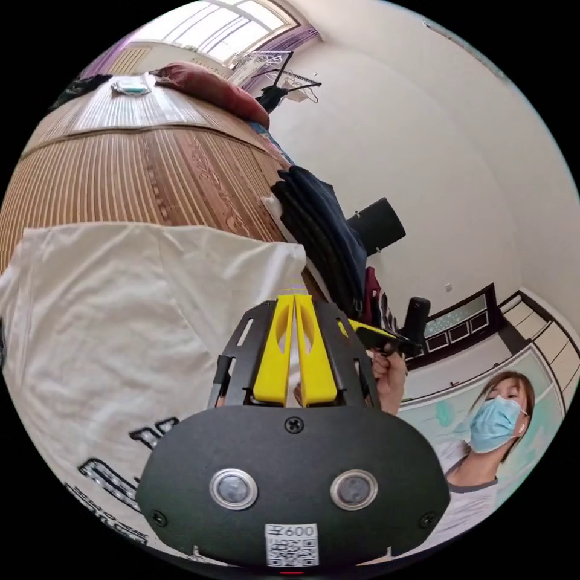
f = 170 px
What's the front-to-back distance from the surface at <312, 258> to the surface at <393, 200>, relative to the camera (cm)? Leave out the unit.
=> 175.9
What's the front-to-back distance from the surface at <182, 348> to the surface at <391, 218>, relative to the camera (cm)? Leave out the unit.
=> 161.3
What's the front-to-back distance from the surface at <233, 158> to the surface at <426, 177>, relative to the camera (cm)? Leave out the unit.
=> 142.7
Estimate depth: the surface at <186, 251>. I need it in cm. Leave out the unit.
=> 22.4
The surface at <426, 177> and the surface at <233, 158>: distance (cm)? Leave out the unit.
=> 307.0
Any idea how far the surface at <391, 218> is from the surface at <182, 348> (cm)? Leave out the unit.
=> 234.5
